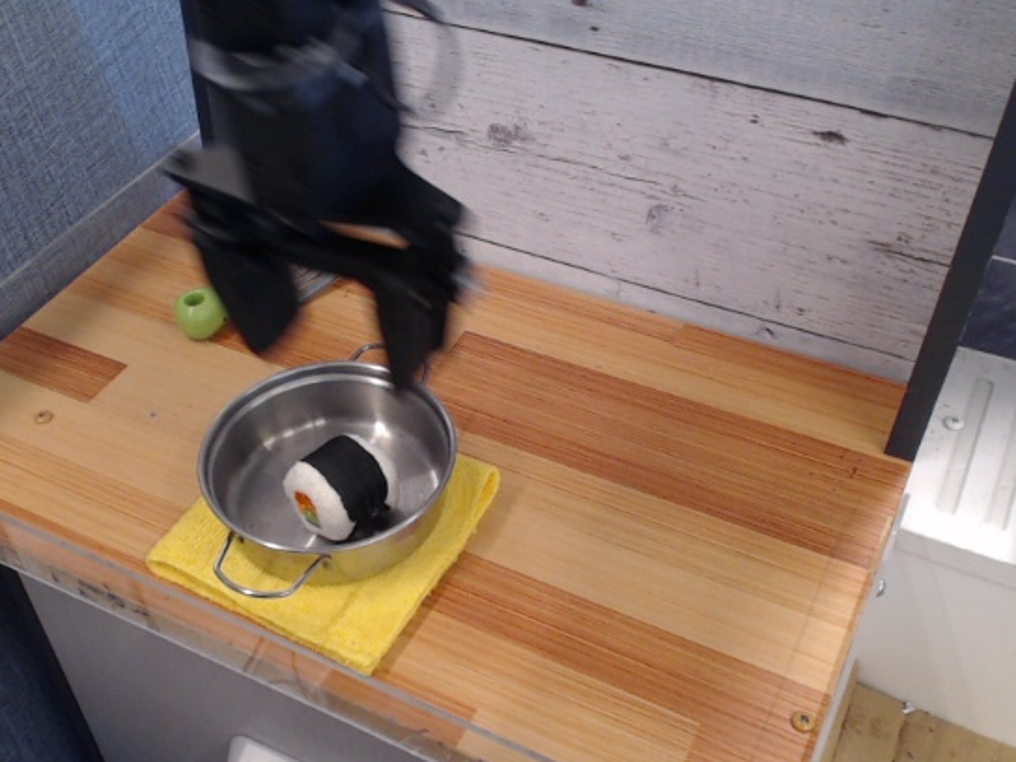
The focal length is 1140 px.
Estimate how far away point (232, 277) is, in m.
0.352
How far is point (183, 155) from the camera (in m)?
0.339
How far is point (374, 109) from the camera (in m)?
0.321
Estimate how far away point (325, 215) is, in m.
0.314
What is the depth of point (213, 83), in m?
0.284
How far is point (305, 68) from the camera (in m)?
0.280
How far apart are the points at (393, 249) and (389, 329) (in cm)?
2.5
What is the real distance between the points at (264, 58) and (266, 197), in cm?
4.6
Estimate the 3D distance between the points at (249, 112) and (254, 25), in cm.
2.7
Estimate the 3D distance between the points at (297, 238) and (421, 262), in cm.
4.3
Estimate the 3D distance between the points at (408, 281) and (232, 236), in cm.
6.6
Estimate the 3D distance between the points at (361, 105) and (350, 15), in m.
0.025
